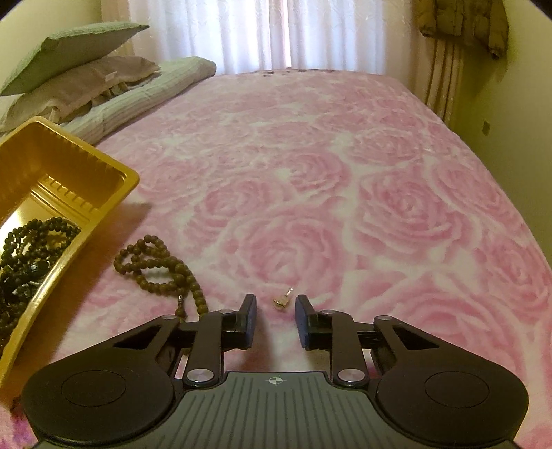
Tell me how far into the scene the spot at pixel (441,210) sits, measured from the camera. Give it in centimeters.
Around 22 centimeters.
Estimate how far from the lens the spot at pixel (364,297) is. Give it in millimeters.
Depth: 166 millimeters.
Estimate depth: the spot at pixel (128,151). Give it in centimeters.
43 centimeters from the camera.
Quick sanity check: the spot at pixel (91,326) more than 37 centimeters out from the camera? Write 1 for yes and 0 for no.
0
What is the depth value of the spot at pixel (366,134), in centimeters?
The spot at pixel (366,134) sits about 39 centimeters away.
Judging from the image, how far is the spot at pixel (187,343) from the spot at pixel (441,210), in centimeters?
About 25 centimeters, straight-line.
